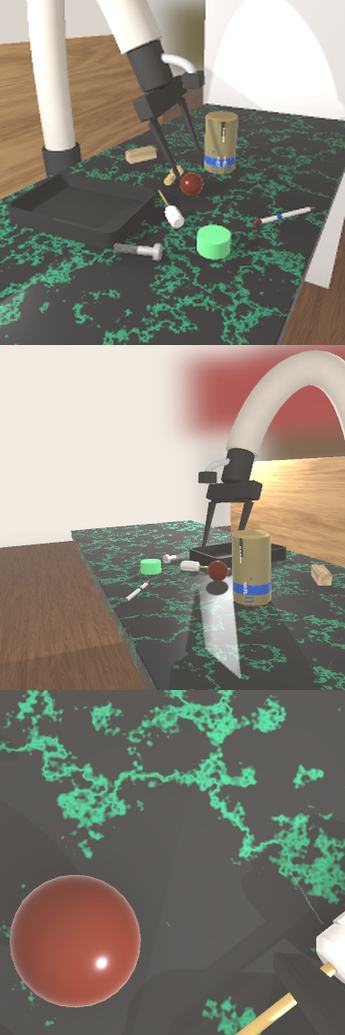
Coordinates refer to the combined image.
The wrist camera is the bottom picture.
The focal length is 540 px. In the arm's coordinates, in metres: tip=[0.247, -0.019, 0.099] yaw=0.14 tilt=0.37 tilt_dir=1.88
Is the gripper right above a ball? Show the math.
Ball: at (75, 941)
Where the gripper would land: (76, 952)
Error right in the image ≈ -0.001 m
Error up in the image ≈ 0.003 m
Image right, in the arm's axes = (cos(yaw), sin(yaw)) = (cos(0.14), sin(0.14)) = (0.990, 0.140)
Image up, in the arm's axes = (-sin(yaw), cos(yaw)) = (-0.140, 0.990)
Move = error right × image right + error up × image up = -0.001 × (0.990, 0.140) + 0.003 × (-0.140, 0.990) = (-0.001, 0.003) m
Target = tip + move = (0.247, -0.019) + (-0.001, 0.003) = (0.246, -0.016) m
Length of the move = √((-0.001)² + 0.003²) = 0.003 m
Lined up (within 0.02 m)? 0.003 < 0.02, so yes
